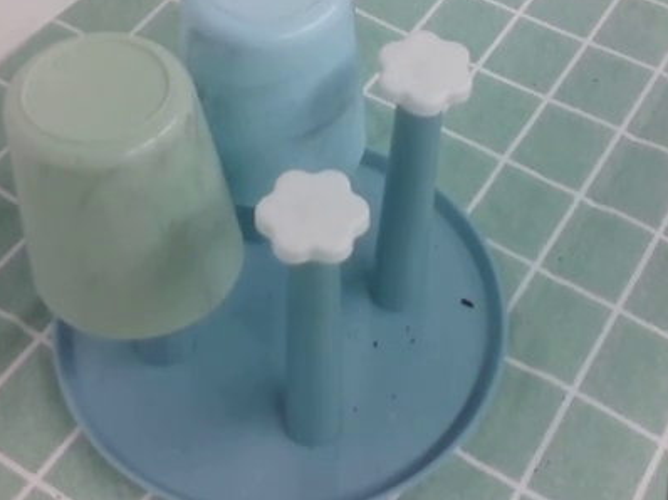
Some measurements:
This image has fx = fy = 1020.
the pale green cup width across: 6cm.
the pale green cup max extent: 10cm.
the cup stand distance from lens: 38cm.
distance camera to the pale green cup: 31cm.
